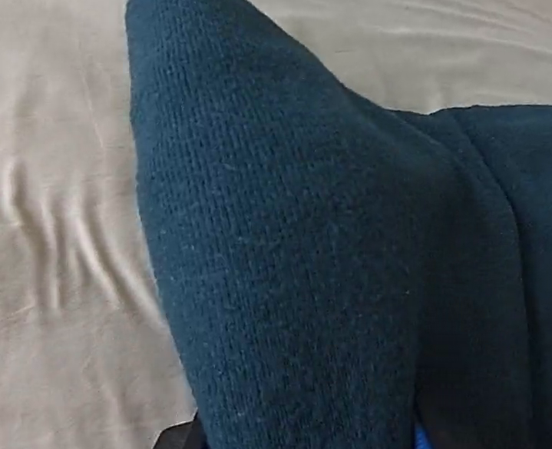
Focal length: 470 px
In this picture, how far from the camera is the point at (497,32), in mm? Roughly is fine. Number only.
477
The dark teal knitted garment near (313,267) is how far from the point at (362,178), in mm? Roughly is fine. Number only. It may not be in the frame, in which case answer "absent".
27
